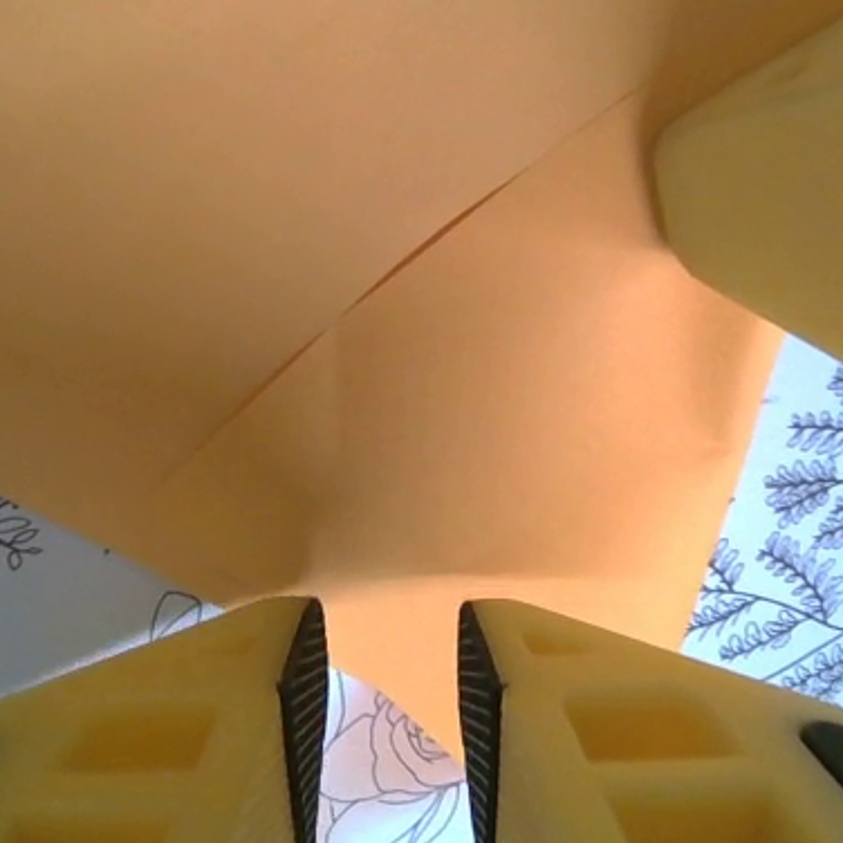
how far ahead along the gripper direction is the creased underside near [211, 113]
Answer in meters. 0.018 meters
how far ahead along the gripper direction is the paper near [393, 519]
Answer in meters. 0.016 meters
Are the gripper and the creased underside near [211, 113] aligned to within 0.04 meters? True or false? False
